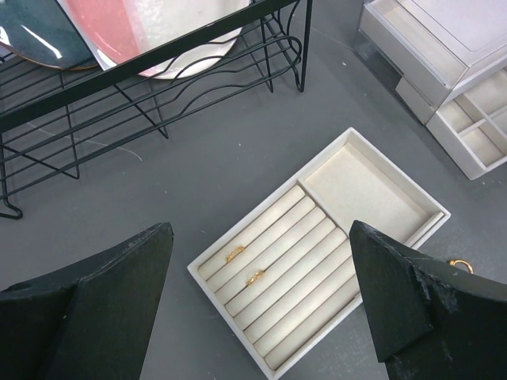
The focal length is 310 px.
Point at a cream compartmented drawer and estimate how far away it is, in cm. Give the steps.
Location: (277, 276)
Edge pixels: (230, 325), (399, 171)
Apparent size = sqrt((399 - 230)**2 + (325 - 171)**2) = 229 px
True size ~ 22.8 cm
Distance from the camera = focal length * true size / apparent size = 310 * 22.8 / 229 = 30.9 cm
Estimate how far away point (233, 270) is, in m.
0.32
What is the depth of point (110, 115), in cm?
40.9
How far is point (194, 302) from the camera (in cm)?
32.5
